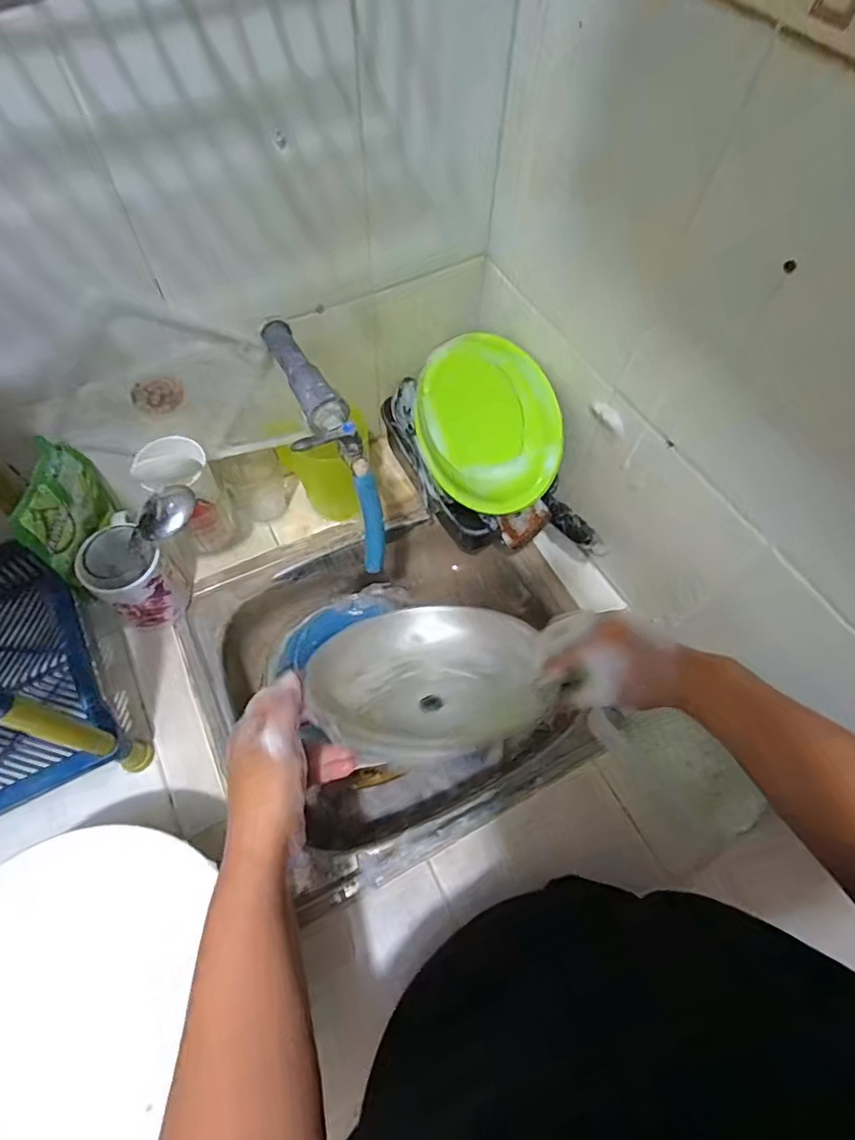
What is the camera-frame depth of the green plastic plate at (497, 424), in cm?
59.3
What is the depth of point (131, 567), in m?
0.54
